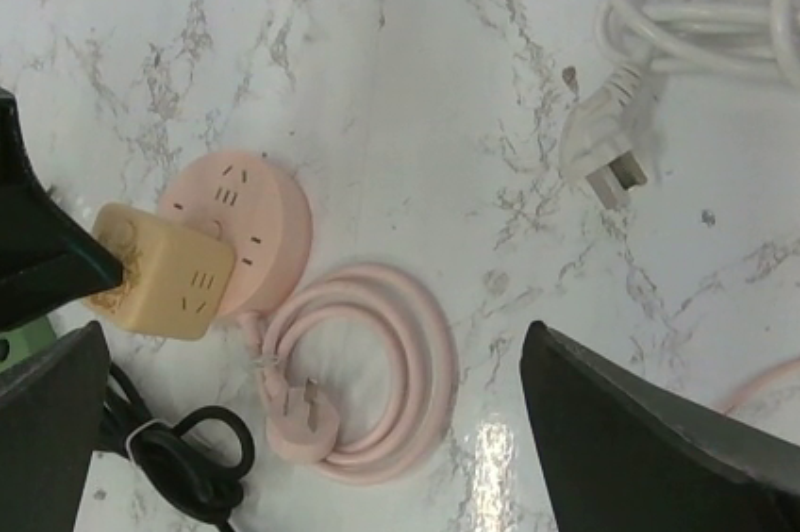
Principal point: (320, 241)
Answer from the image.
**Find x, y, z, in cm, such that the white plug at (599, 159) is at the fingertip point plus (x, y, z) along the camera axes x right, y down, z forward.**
(12.0, -5.5, 16.3)

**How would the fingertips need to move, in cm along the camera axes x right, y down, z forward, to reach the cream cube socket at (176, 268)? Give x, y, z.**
(-7.1, -0.7, 22.3)

